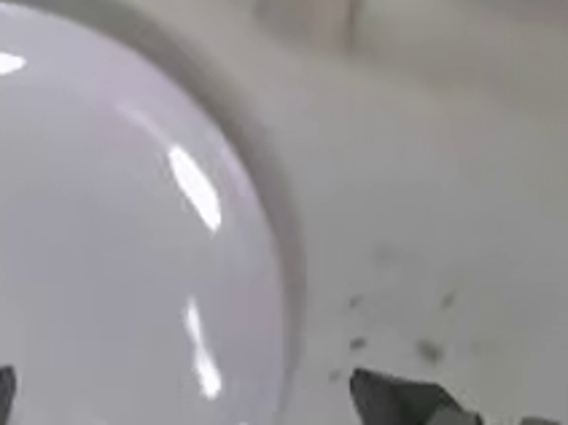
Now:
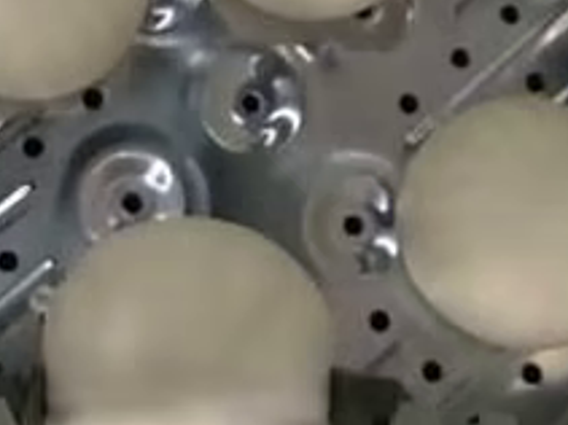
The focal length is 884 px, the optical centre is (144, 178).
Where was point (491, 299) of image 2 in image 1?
out of view
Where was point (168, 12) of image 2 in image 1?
out of view
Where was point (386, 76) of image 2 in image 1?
out of view
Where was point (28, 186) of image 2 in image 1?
out of view
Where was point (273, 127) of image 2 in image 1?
out of view
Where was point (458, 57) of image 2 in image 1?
out of view
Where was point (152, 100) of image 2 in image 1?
out of view
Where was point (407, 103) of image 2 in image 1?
out of view
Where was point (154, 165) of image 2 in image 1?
out of view
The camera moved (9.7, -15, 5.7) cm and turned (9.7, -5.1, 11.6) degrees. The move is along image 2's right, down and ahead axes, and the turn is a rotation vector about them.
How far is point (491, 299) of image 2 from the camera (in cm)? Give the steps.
Match in image 1: out of view, so can't triangulate
Depth ≈ 25.4 cm
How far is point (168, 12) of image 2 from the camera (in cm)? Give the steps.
Match in image 1: out of view, so can't triangulate
Depth ≈ 29.5 cm
